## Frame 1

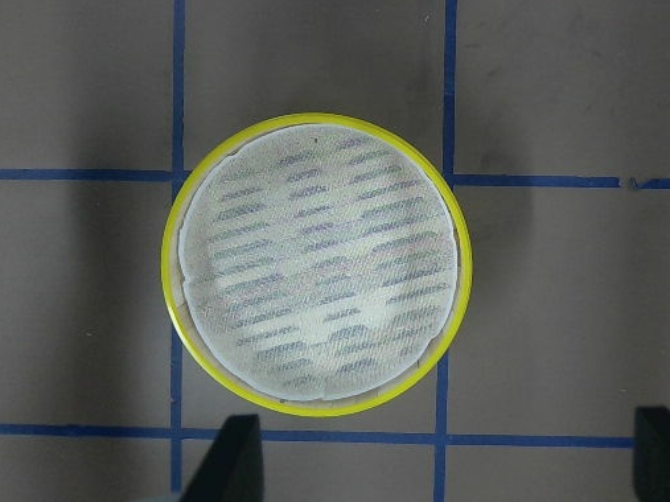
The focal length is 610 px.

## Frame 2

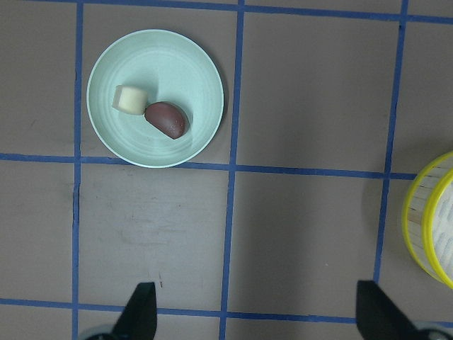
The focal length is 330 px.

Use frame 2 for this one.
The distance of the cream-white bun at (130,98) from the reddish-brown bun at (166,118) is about 5.5 cm.
